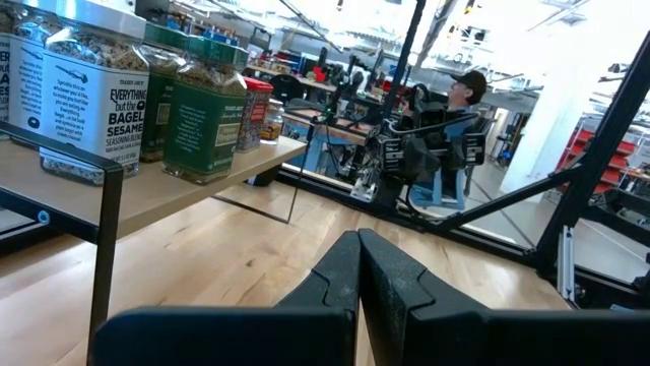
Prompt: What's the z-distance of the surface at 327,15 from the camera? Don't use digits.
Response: three hundred eighty centimetres

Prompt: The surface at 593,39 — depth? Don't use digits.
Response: three hundred ninety-eight centimetres

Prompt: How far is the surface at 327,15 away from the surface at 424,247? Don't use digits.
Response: three hundred seventy-eight centimetres

